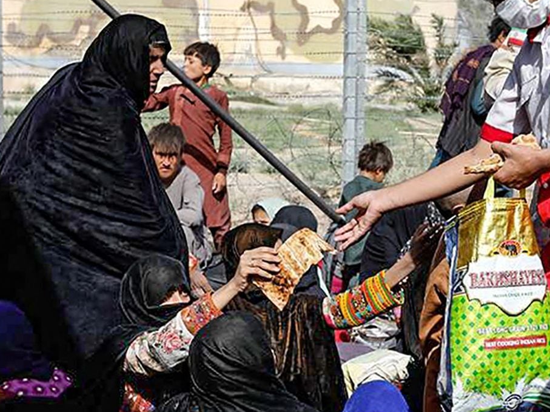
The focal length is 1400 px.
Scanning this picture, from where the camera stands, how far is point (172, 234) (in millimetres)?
6024

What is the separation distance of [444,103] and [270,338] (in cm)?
153

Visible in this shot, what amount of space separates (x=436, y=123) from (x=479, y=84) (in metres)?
7.90

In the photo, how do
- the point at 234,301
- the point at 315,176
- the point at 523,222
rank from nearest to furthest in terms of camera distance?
the point at 523,222, the point at 234,301, the point at 315,176

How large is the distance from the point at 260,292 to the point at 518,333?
1245mm

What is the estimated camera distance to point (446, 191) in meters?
3.96

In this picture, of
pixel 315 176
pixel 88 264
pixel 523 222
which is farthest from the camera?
pixel 315 176

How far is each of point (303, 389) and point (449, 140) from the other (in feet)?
3.65

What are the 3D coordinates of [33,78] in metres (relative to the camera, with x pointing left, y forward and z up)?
(3.27, 19.51, 1.73)

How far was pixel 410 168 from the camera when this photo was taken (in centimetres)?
1227

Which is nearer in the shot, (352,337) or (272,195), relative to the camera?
(352,337)

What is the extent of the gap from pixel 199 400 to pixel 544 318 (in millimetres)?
1005

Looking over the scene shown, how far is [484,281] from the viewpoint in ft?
12.0

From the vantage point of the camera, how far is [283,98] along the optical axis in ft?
54.8

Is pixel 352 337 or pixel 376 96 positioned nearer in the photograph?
pixel 352 337

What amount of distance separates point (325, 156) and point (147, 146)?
6.01m

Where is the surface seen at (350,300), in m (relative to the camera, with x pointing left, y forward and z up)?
(-0.27, 4.96, -0.33)

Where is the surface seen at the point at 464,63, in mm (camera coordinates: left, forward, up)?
(-746, 5523, 565)

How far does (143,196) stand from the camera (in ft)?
19.5

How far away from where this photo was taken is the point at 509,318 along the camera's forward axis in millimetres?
3633

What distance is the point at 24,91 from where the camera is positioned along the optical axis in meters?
17.6

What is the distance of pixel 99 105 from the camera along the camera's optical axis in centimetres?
587
